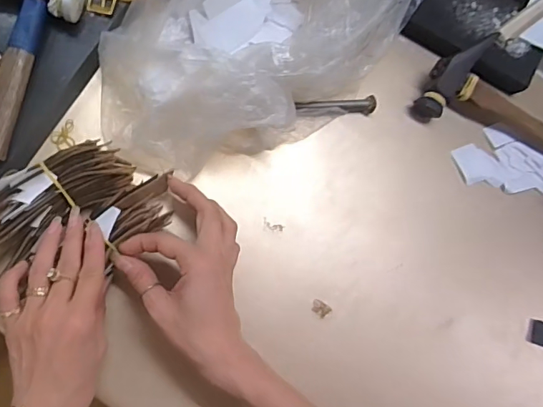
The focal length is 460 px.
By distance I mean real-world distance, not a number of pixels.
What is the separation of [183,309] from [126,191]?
0.12 m

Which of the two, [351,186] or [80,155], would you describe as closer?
[80,155]

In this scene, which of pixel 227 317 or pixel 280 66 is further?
pixel 280 66

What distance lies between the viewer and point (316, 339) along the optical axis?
1.384ft

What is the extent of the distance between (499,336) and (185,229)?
1.006 ft

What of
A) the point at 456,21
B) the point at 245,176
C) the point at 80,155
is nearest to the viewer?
the point at 80,155

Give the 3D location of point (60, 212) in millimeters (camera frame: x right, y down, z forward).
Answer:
(-175, 7, 362)

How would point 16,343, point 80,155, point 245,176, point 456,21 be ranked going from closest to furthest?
point 16,343 < point 80,155 < point 245,176 < point 456,21

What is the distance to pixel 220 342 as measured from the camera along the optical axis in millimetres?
339

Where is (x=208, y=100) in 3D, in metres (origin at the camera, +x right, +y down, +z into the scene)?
(-0.052, -0.082, 0.368)

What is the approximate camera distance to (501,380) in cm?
45.6

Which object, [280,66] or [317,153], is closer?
[280,66]

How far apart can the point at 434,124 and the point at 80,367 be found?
15.49 inches

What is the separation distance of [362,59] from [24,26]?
296mm

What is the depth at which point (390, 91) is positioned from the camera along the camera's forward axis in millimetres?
476

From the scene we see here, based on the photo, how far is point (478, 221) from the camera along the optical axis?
47.9cm

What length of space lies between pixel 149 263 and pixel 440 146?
1.013 feet

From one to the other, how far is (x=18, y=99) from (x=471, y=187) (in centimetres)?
42.6

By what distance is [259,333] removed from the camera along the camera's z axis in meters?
0.41

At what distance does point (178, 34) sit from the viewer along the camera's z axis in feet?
1.38

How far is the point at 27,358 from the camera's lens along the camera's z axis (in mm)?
313

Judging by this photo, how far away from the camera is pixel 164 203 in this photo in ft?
1.36

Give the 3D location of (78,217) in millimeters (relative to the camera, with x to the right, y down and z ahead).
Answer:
(-159, 11, 361)
